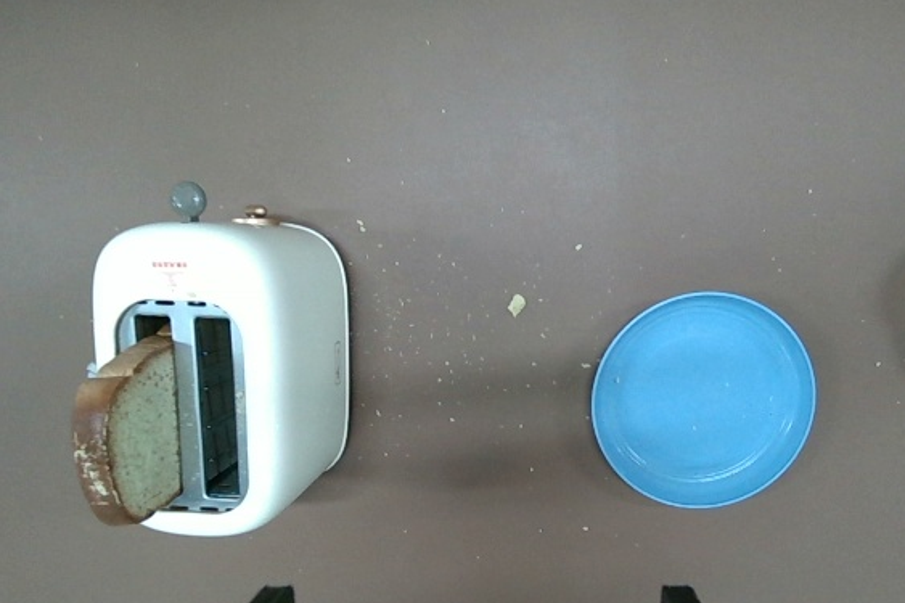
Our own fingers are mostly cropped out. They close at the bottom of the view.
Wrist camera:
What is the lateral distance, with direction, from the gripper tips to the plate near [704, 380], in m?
0.179 m to the right to line up with the plate near [704, 380].
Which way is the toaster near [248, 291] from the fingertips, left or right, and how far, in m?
I'd say 0.170 m to the left.
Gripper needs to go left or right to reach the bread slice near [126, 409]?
Left, as far as I can tell.
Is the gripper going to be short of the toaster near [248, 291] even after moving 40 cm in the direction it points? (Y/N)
N
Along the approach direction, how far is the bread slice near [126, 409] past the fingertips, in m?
About 0.210 m, forward only.
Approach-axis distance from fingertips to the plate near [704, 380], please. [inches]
The plate near [704, 380] is 16.0 in ahead.
